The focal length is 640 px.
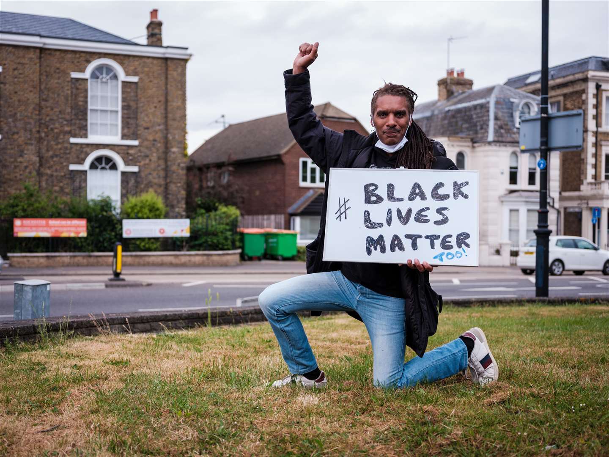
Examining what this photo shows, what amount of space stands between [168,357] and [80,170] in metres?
21.2

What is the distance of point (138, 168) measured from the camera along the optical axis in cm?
2556

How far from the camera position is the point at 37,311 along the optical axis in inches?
282

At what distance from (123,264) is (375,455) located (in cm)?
2007

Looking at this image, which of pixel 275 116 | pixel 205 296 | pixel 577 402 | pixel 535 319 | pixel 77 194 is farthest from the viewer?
pixel 275 116

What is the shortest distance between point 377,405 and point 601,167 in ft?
128

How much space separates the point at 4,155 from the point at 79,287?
1116 centimetres

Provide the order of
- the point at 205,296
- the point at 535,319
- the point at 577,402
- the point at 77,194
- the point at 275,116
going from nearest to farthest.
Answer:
the point at 577,402 → the point at 535,319 → the point at 205,296 → the point at 77,194 → the point at 275,116

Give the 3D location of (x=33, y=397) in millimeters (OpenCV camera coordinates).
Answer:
(-1727, 1073, 4066)

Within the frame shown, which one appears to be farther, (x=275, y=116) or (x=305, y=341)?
(x=275, y=116)

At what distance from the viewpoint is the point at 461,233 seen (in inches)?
161

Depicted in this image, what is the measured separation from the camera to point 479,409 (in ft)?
12.1

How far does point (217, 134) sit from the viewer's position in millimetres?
44906

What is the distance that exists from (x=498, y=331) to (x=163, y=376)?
4.04m

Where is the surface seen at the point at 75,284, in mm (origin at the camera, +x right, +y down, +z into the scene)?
(-5540, 1368, 15484)

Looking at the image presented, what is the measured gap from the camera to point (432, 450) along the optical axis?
10.2 ft

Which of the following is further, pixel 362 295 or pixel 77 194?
pixel 77 194

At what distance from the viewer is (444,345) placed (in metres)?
4.46

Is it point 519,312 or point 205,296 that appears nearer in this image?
point 519,312

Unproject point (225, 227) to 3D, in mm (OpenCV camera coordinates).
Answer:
(-3011, -40, 24391)

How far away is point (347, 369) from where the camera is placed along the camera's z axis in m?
4.91

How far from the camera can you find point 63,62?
80.7 ft

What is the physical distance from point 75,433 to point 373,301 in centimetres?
194
